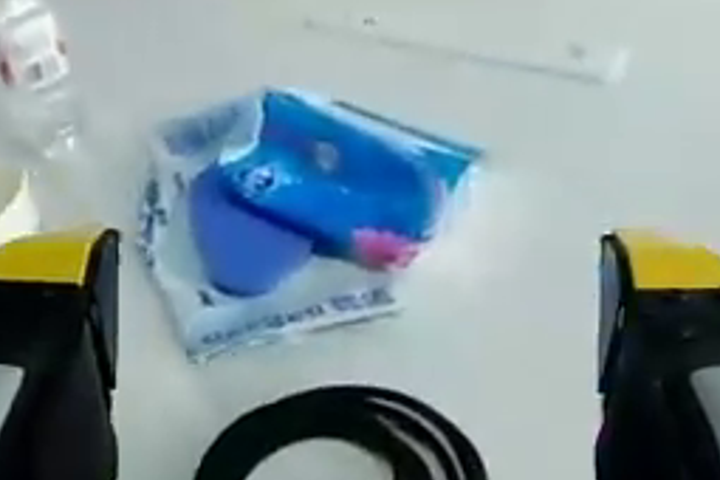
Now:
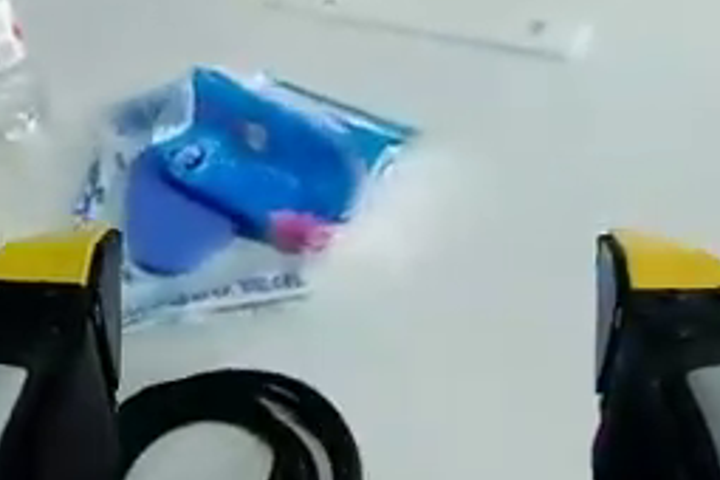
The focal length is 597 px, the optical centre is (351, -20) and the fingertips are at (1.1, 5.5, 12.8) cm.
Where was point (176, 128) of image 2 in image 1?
[243, 149]
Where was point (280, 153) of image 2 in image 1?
[353, 174]
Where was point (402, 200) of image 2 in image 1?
[472, 219]
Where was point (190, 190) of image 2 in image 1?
[260, 210]
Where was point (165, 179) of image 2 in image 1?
[231, 199]
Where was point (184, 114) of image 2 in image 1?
[251, 134]
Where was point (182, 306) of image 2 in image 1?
[278, 328]
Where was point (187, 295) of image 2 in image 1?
[282, 316]
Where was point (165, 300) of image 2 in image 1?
[258, 322]
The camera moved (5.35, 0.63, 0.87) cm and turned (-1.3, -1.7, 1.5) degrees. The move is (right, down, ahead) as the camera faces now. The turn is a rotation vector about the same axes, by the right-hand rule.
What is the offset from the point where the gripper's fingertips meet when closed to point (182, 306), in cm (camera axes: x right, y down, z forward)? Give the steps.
In image 1: (278, 328)
Lens distortion: too large to triangulate
Depth ≈ 22.5 cm
Right of the camera ≈ -7.4 cm
Down from the camera ≈ 14.2 cm
From the fingertips = (right, down, depth) - fingertips = (-7.4, 14.2, 22.5) - (1.1, 5.5, 12.8) = (-8.5, 8.7, 9.7) cm
Between the fingers? no
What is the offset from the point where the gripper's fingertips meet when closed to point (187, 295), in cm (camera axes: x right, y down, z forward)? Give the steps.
In image 1: (282, 316)
Lens distortion: too large to triangulate
Depth ≈ 23.4 cm
Right of the camera ≈ -7.4 cm
Down from the camera ≈ 14.1 cm
From the fingertips = (right, down, depth) - fingertips = (-7.4, 14.1, 23.4) - (1.1, 5.5, 12.8) = (-8.5, 8.6, 10.6) cm
Between the fingers? no
